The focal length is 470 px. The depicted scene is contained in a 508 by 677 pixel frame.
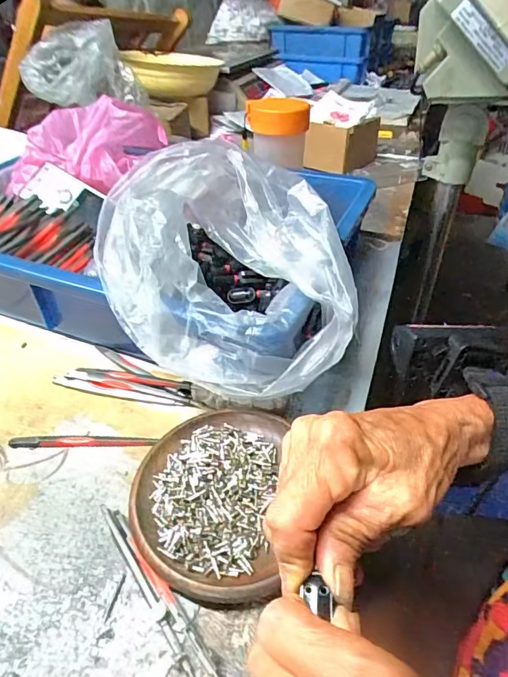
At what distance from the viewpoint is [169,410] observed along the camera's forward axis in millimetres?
343

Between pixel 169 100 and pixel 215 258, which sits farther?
pixel 169 100

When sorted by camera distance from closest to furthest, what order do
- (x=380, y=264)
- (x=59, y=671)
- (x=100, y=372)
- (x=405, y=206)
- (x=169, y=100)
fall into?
(x=59, y=671) → (x=100, y=372) → (x=380, y=264) → (x=405, y=206) → (x=169, y=100)

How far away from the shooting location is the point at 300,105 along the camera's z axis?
0.533 meters

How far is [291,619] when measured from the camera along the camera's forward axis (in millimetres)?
152

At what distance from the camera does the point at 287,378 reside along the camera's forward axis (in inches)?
11.63

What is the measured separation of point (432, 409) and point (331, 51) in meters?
1.329

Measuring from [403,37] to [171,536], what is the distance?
200.6 centimetres

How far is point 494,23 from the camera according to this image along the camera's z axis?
0.471 m

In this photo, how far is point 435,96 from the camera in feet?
1.822

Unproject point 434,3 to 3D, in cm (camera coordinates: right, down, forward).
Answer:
(18.9, -35.1, 49.1)

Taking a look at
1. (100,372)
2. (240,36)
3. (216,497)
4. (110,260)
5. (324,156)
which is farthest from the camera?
(240,36)

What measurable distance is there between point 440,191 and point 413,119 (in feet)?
1.320

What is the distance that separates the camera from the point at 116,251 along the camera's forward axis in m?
0.327

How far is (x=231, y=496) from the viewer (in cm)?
27.2

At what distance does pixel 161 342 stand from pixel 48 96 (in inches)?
21.68

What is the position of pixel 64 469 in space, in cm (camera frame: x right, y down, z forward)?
(-12.3, 8.5, 30.5)

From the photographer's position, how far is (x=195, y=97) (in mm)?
839

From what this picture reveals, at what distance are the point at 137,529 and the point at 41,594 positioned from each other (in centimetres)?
5.6

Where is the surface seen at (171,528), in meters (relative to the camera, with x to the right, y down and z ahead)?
(-0.045, 0.104, 0.256)

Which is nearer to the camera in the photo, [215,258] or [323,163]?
[215,258]

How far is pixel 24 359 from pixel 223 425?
0.193 meters

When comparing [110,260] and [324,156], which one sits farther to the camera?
[324,156]
